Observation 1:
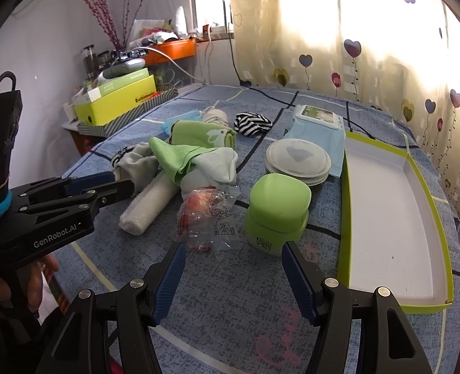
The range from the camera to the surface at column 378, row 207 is 19.5 cm.
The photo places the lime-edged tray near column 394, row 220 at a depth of 17.7 cm.
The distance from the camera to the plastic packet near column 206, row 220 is 17.5 cm.
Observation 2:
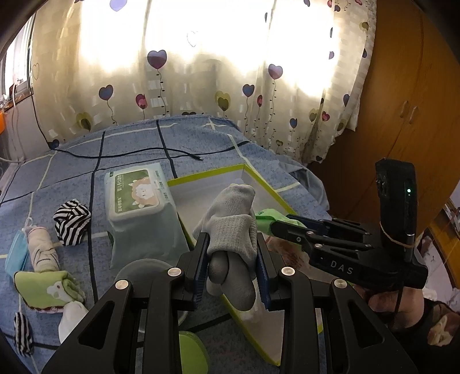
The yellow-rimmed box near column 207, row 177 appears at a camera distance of 29.5 cm.
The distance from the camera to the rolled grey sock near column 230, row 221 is 10.2 cm.
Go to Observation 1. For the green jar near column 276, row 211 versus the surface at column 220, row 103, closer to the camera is the green jar near column 276, row 211.
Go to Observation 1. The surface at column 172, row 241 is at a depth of 18.6 cm.
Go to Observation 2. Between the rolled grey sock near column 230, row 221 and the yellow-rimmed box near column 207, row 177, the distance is 20.1 cm.
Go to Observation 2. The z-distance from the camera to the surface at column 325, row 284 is 6.9 cm.
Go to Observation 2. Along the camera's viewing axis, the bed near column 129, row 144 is 38.0 cm out.
